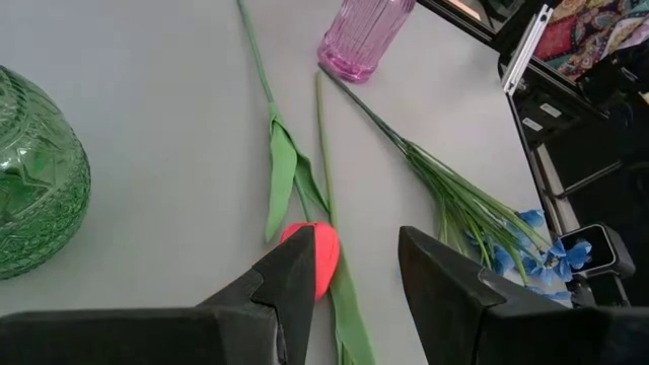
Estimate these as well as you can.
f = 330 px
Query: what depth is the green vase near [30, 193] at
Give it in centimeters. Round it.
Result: 11
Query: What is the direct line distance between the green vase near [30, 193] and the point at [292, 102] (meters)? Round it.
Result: 0.21
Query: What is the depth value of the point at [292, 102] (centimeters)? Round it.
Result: 29
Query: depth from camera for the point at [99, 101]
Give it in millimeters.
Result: 210
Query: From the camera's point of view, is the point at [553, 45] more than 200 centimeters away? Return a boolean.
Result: true
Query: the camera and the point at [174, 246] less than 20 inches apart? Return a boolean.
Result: true
